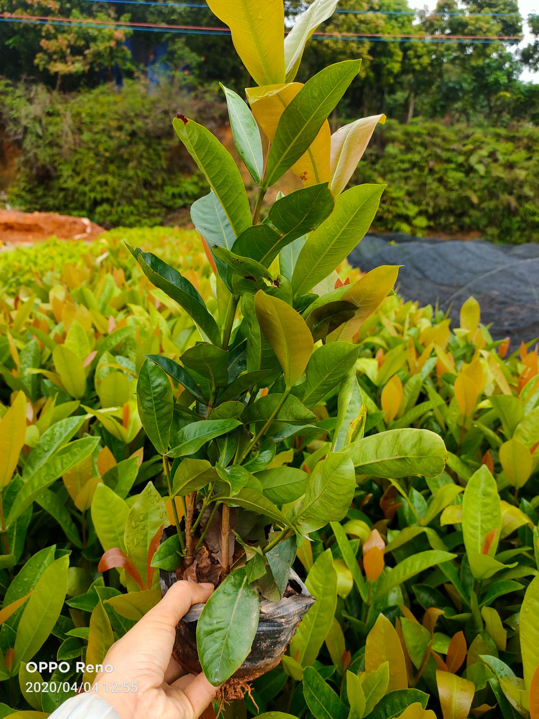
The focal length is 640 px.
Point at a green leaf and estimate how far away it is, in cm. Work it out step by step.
Pixel: (307, 117)
Endpoints: (264, 186), (348, 60)
Apparent size = √((348 - 264)² + (186 - 60)²) = 151 px
Physical size ≈ 10.1 cm
Depth = focal length · physical size / apparent size = 640 · 10.1 / 151 = 42.8 cm
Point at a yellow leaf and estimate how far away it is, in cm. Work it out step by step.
Pixel: (269, 121)
Endpoints: (261, 88), (328, 181)
Apparent size = √((328 - 261)² + (181 - 88)²) = 115 px
Physical size ≈ 8.3 cm
Depth = focal length · physical size / apparent size = 640 · 8.3 / 115 = 46.2 cm
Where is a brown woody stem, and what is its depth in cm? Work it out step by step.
Pixel: (225, 539)
Endpoints: (225, 504), (225, 574)
Apparent size = 574 - 504 = 70 px
Physical size ≈ 5.2 cm
Depth = focal length · physical size / apparent size = 640 · 5.2 / 70 = 47.5 cm
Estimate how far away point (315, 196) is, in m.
0.407
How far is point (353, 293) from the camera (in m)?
0.455
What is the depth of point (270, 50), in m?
0.434
